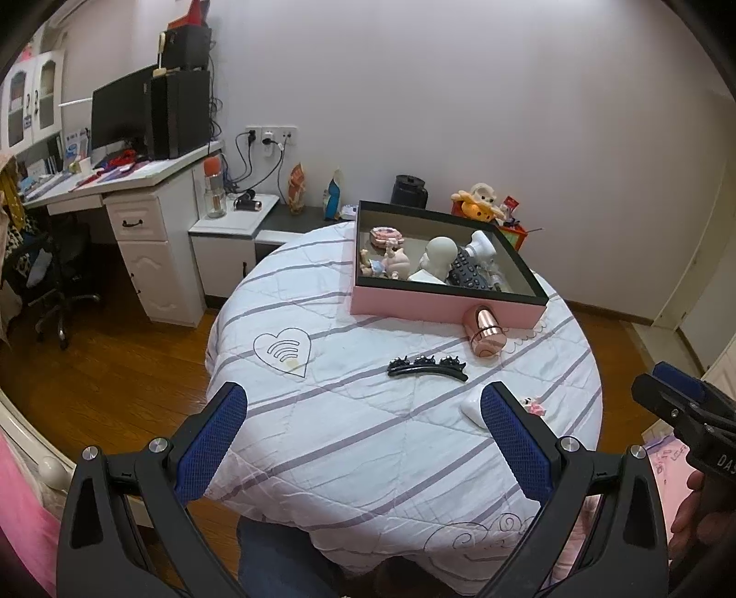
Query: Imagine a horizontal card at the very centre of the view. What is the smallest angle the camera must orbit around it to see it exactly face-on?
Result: 50°.
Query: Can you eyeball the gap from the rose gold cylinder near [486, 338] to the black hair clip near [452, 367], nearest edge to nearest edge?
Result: 3.1 centimetres.
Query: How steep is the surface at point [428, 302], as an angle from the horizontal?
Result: 85°.
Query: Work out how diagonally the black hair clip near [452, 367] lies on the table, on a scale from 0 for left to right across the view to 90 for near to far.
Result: 0°.
